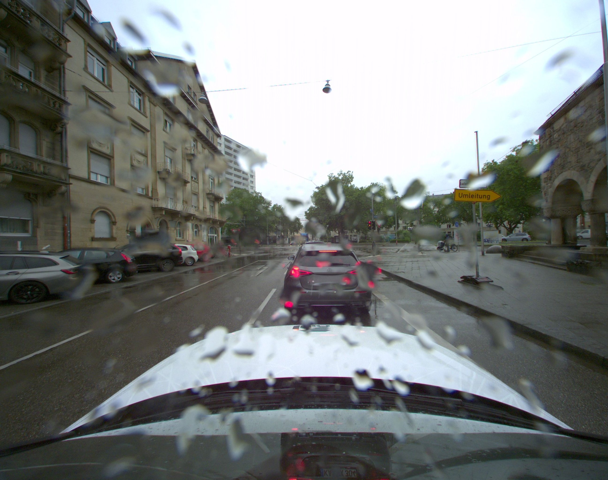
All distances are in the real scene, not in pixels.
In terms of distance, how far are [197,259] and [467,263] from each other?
16.2 metres

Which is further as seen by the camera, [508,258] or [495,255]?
[495,255]

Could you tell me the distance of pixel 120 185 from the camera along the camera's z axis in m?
17.3

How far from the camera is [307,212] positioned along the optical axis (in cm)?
6502

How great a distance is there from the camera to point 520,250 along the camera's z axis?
11.7 meters

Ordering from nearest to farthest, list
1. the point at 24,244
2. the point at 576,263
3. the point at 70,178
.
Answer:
the point at 576,263, the point at 24,244, the point at 70,178

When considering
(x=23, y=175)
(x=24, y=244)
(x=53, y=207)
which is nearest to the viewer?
(x=23, y=175)

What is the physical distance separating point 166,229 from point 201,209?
7941mm

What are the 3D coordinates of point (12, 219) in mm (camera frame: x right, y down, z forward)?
(-14885, -956, 11429)

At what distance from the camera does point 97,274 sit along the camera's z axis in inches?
360

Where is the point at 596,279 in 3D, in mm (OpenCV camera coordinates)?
(7704, 1066, 6088)

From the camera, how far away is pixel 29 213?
1174 cm

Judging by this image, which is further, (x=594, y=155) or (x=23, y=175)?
(x=23, y=175)

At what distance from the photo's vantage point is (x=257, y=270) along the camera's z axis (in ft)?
40.2

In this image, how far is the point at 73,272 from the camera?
23.8ft

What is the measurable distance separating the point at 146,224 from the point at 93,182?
234 inches

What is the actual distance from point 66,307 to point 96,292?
1.17 m

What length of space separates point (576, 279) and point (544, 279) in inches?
25.2

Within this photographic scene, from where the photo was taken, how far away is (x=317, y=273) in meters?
4.36

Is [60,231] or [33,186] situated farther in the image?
[60,231]

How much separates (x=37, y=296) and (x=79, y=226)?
32.6ft

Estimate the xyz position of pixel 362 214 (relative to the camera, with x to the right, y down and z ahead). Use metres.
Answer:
(13.98, -6.29, 58.76)

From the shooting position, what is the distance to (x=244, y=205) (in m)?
77.0
